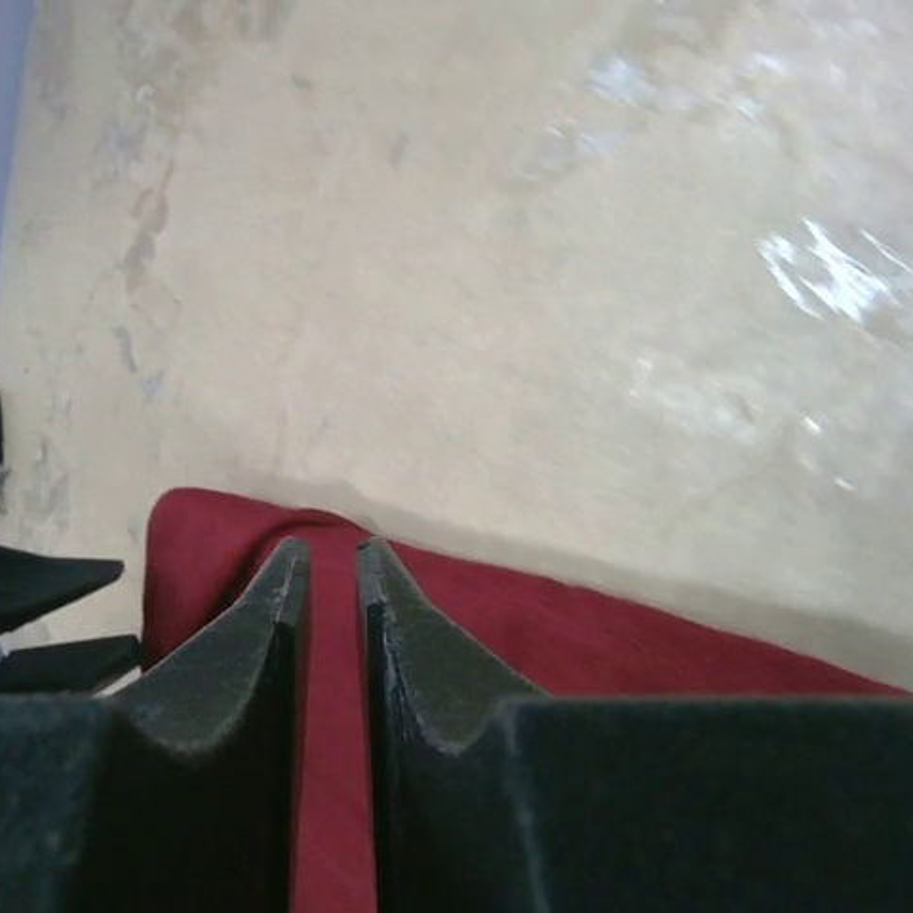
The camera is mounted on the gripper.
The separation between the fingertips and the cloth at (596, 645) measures 6.9 cm.
